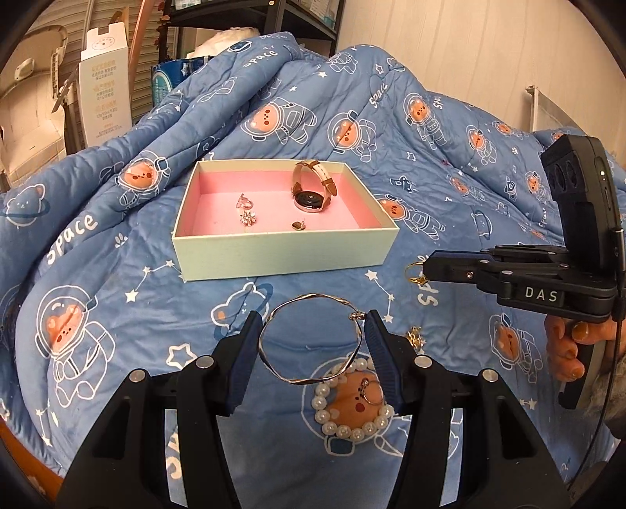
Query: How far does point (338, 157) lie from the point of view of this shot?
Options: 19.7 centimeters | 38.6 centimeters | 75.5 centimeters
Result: 38.6 centimeters
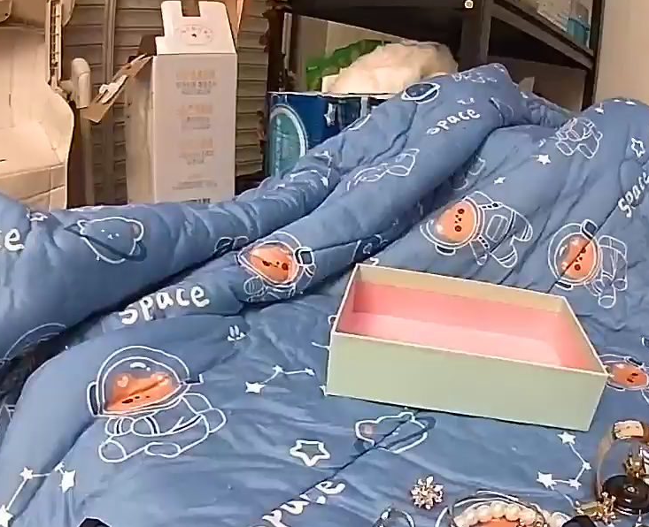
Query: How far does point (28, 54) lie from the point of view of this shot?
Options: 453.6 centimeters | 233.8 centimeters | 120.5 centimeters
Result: 120.5 centimeters
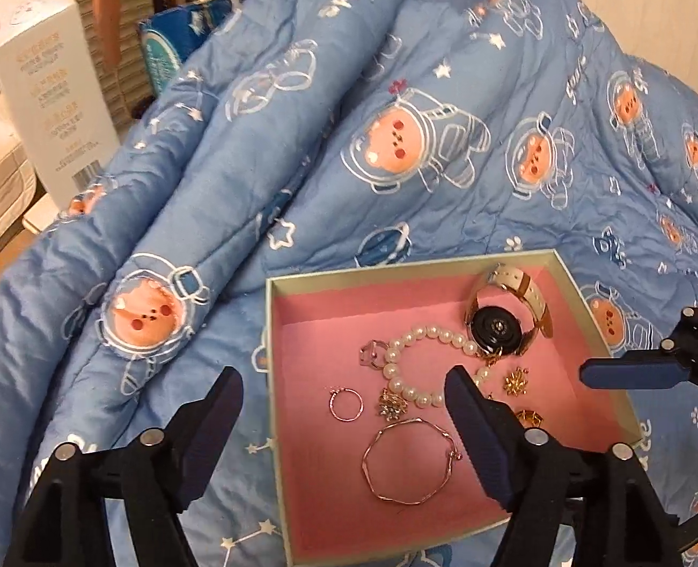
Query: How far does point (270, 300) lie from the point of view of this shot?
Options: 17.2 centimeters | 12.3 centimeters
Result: 17.2 centimeters
